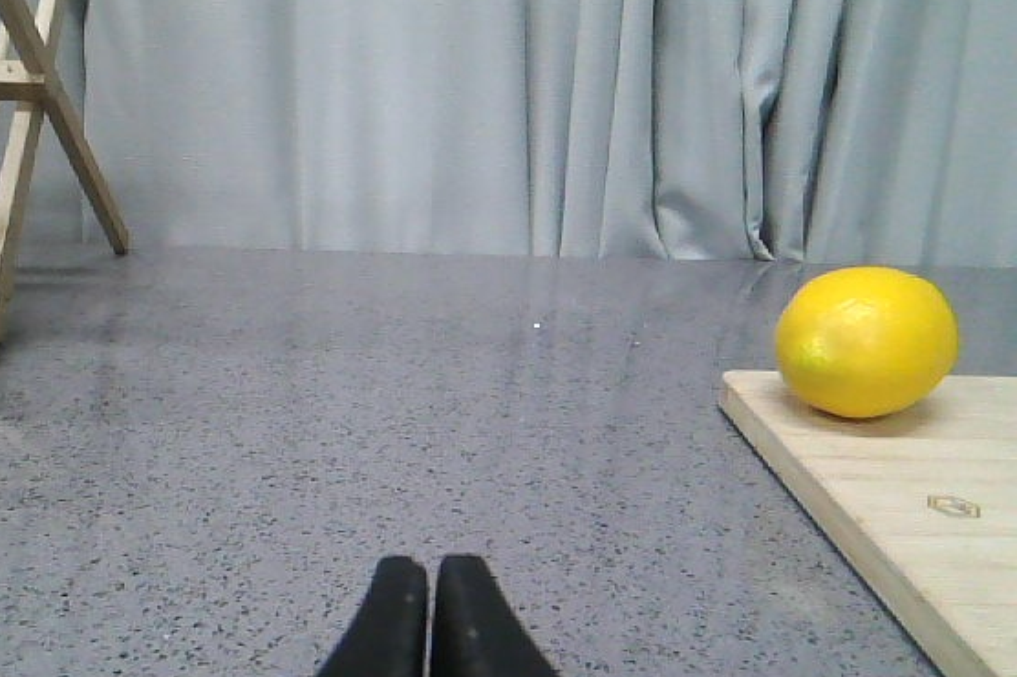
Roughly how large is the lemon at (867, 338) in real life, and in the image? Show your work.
Physical size ≈ 6.6 cm
Edge pixels: (867, 266), (867, 418)
Size in pixels = 418 − 266 = 152 px
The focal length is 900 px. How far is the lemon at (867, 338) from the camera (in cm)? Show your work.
Distance from the camera = focal length × physical size ÷ size in pixels = 900 × 6.6 ÷ 152 = 39.1 cm
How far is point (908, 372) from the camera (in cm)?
36.3
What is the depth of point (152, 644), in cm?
26.6
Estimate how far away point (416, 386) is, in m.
0.467
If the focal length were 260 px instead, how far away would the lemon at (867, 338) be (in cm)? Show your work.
Distance from the camera = focal length × physical size ÷ size in pixels = 260 × 6.6 ÷ 152 = 11.3 cm
